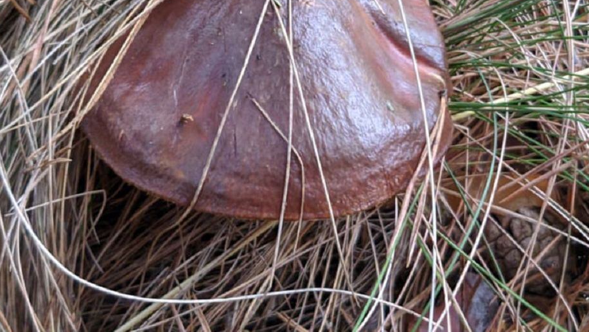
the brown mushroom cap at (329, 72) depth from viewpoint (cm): 35.5
